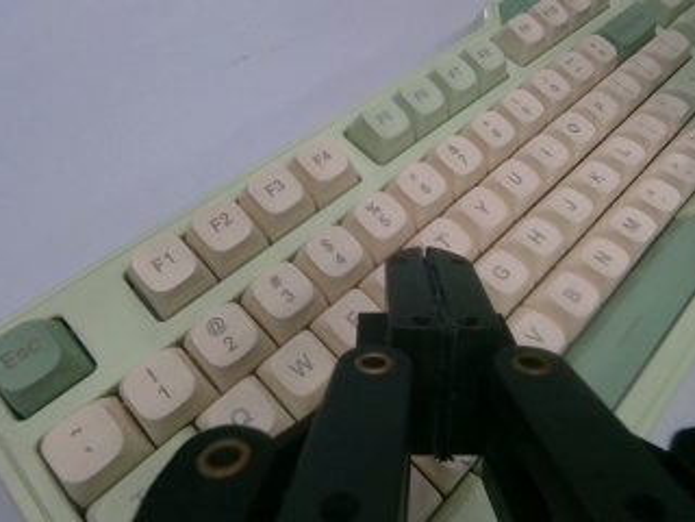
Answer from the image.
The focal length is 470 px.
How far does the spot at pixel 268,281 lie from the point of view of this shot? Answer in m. ~0.130 m
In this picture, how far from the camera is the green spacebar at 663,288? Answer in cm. ~14.0 cm
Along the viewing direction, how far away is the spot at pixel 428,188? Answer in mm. ~151 mm
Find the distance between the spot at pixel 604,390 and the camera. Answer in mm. ~123 mm
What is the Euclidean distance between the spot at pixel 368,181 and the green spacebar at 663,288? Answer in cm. ~9.9 cm
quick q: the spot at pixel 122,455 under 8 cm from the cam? nope
